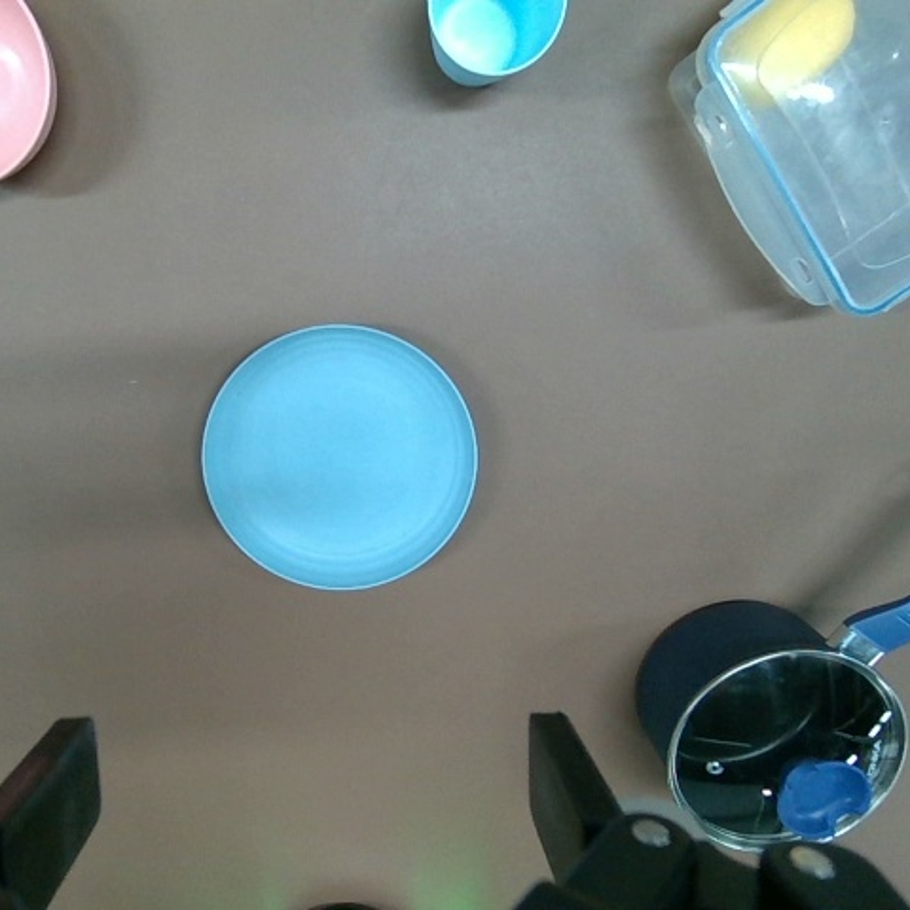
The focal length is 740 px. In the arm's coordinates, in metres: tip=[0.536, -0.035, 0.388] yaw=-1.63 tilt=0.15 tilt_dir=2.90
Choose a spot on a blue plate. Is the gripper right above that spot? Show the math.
Blue plate: pixel (342, 446)
Spot straight below the gripper: (359, 399)
Offset right in the image ≈ -0.013 m
Offset up in the image ≈ -0.036 m
Image right, in the arm's axes = (cos(yaw), sin(yaw)) = (cos(-1.63), sin(-1.63)) = (-0.059, -0.998)
Image up, in the arm's axes = (-sin(yaw), cos(yaw)) = (0.998, -0.059)
Move = offset right · image right + offset up · image up = -0.013 · (-0.059, -0.998) + (-0.036) · (0.998, -0.059) = (-0.035, 0.015) m
Goal = tip + move = (0.536, -0.035) + (-0.035, 0.015) = (0.501, -0.020) m
Length of the move = √((-0.035)² + 0.015²) = 0.038 m
Lined up (within 0.02 m)? 0.038 ≥ 0.02, so no
